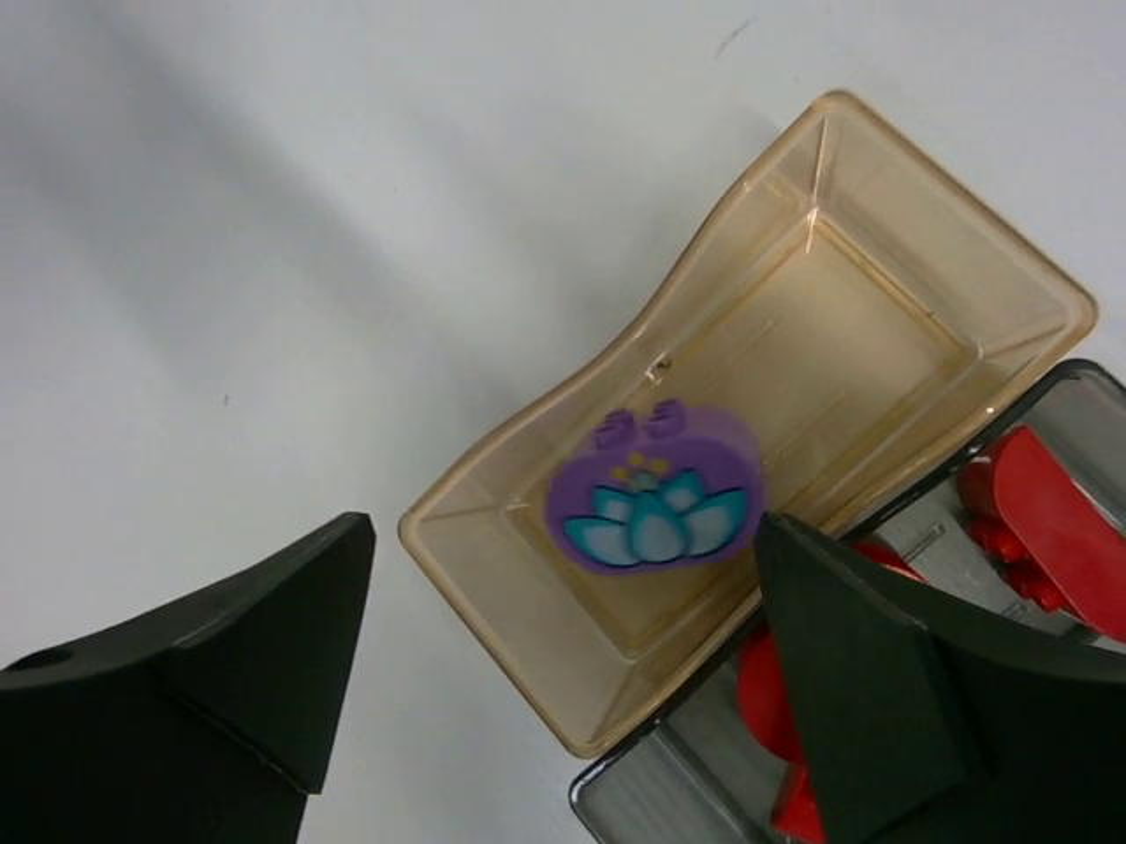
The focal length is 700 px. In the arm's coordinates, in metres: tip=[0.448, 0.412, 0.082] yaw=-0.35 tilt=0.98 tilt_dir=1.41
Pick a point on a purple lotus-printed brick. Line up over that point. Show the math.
Purple lotus-printed brick: pixel (658, 493)
Where the gripper would land: (609, 522)
Gap right in the image ≈ 0.014 m
Gap up in the image ≈ 0.007 m
Image right, in the arm's axes = (cos(yaw), sin(yaw)) = (cos(-0.35), sin(-0.35)) = (0.939, -0.343)
Image up, in the arm's axes = (-sin(yaw), cos(yaw)) = (0.343, 0.939)
Move = gap right × image right + gap up × image up = 0.014 × (0.939, -0.343) + 0.007 × (0.343, 0.939) = (0.016, 0.002) m
Goal = tip + move = (0.448, 0.412) + (0.016, 0.002) = (0.464, 0.414) m
Distance to move = √(0.016² + 0.002²) = 0.016 m
Lined up before moving (within 0.02 m)? 0.016 < 0.02, so yes
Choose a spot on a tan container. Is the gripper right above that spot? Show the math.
Tan container: pixel (850, 303)
Where the gripper would land: (609, 522)
Gap right in the image ≈ 0.071 m
Gap up in the image ≈ 0.068 m
Image right, in the arm's axes = (cos(yaw), sin(yaw)) = (cos(-0.35), sin(-0.35)) = (0.939, -0.343)
Image up, in the arm's axes = (-sin(yaw), cos(yaw)) = (0.343, 0.939)
Move = gap right × image right + gap up × image up = 0.071 × (0.939, -0.343) + 0.068 × (0.343, 0.939) = (0.090, 0.039) m
Goal = tip + move = (0.448, 0.412) + (0.090, 0.039) = (0.538, 0.451) m
Distance to move = √(0.090² + 0.039²) = 0.098 m
Lined up (within 0.02 m)? 0.098 ≥ 0.02, so no
